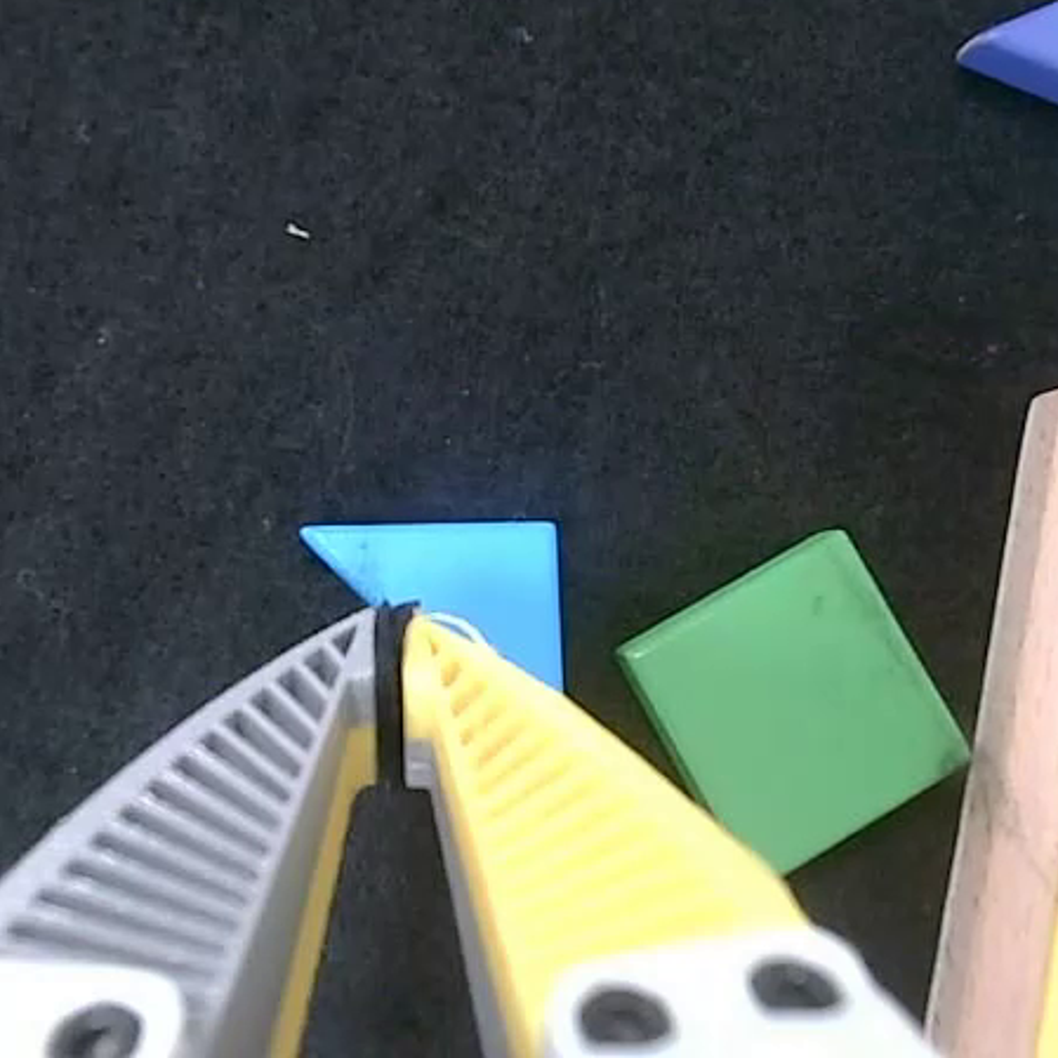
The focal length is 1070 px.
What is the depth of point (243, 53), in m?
0.156
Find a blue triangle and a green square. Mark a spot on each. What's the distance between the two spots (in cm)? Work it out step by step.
Blue triangle: at (481, 573), depth ≈ 14.1 cm
Green square: at (802, 717), depth ≈ 14.1 cm
Difference across the image ≈ 4.6 cm
Depth difference = 14.1 − 14.1 = 0.0 cm
Straight-line distance = √(difference across the image² + depth difference²) = √(4.6² + 0.0²) = 4.6 cm
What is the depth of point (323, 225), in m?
0.153
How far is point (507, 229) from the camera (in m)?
0.155
